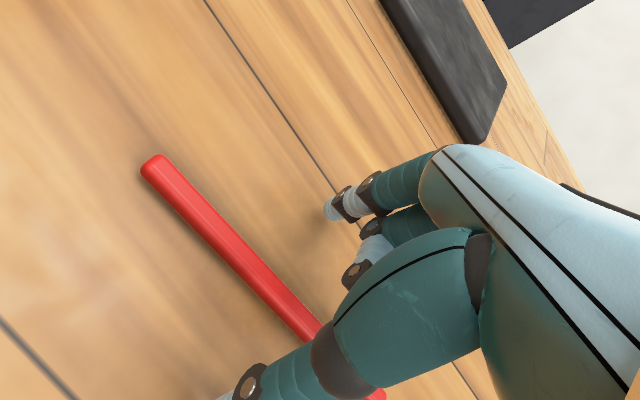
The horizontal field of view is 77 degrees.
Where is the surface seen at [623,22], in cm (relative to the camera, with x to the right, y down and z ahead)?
(154.3, -90.2, 204.4)

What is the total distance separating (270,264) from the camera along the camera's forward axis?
16.5 centimetres

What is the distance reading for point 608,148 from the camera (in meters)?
2.352

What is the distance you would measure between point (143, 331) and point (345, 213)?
0.087 meters

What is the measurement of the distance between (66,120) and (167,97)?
0.129ft

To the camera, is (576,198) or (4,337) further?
(4,337)

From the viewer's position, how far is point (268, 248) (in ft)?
0.549

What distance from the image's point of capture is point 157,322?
0.126 metres

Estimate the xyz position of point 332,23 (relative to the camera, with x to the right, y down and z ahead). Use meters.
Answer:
(0.008, -0.119, 0.271)

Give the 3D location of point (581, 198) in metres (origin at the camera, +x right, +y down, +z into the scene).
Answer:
(0.052, 0.000, 0.079)

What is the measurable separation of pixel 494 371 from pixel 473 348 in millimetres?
11

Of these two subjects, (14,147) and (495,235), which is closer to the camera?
(495,235)

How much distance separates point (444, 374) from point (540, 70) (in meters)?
2.553

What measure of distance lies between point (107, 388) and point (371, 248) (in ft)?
0.297

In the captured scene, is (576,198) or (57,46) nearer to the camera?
(576,198)

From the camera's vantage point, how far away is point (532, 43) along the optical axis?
7.439ft

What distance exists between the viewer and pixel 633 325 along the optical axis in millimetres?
52

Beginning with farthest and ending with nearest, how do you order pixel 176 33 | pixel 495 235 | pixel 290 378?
pixel 176 33 > pixel 290 378 > pixel 495 235

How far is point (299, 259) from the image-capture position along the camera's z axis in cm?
17.7

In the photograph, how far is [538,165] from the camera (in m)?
0.540

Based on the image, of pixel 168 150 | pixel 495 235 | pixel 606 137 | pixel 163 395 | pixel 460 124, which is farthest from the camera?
pixel 606 137

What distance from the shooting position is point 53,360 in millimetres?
105

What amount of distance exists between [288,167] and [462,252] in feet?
0.411
